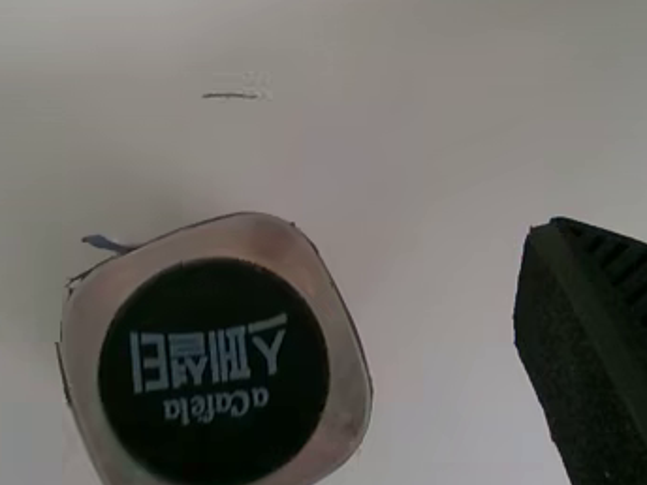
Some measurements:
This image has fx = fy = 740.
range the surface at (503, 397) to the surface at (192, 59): 185 millimetres
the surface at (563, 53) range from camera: 320 millimetres
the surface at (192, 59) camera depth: 298 millimetres
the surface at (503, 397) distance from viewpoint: 296 millimetres
